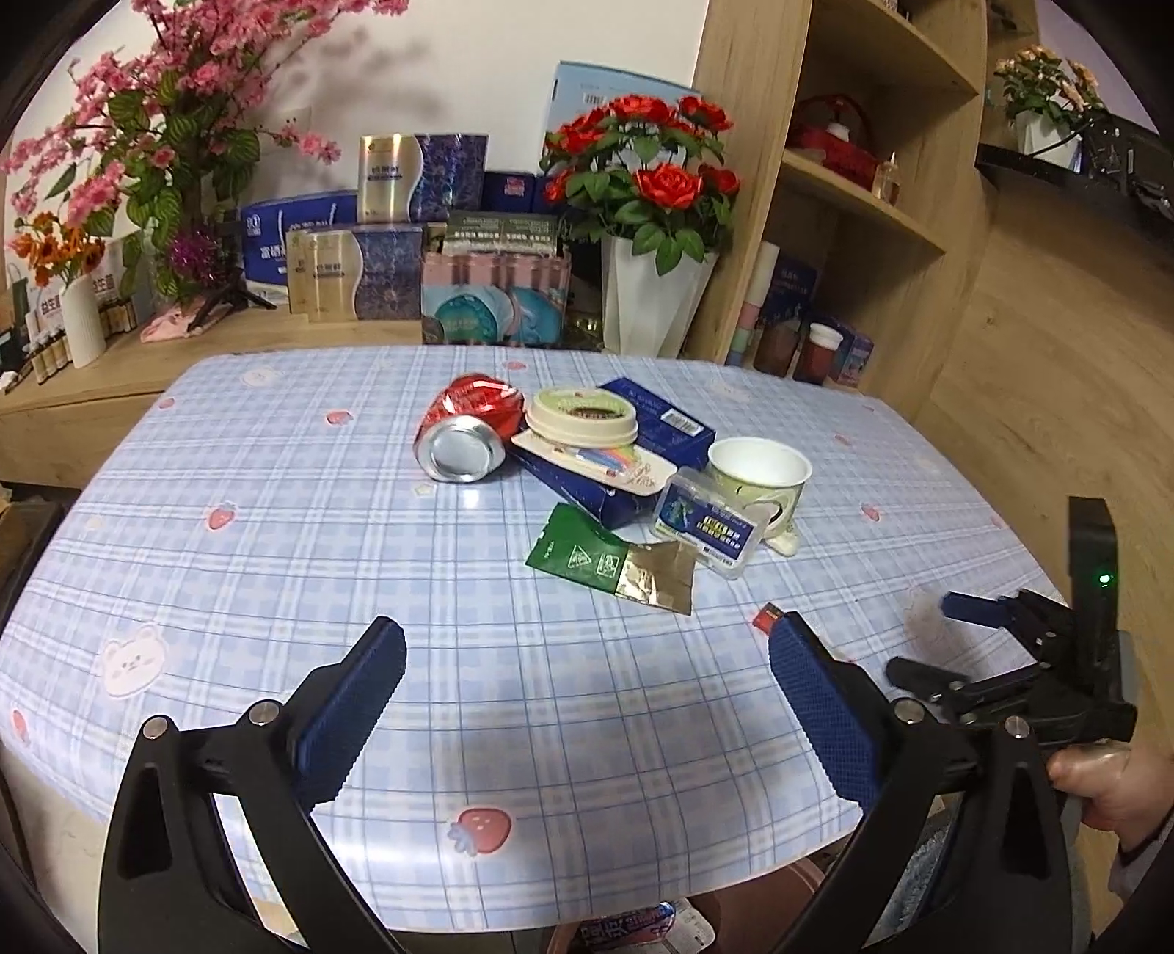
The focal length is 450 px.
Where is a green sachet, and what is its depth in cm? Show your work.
Location: (654, 574)
Edges: (542, 533), (691, 583)
Span in the image = √((691 − 542)² + (583 − 533)²) = 157 px
Real span ≈ 10.8 cm
Distance from the camera = focal length × real span ÷ span in the image = 450 × 10.8 ÷ 157 = 31.0 cm
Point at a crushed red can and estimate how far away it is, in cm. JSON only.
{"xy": [470, 422], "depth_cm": 31.6}
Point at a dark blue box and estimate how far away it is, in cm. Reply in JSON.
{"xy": [670, 432], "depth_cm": 39.1}
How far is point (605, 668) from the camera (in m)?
0.247
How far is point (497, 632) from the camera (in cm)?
25.3
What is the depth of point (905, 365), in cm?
70.6
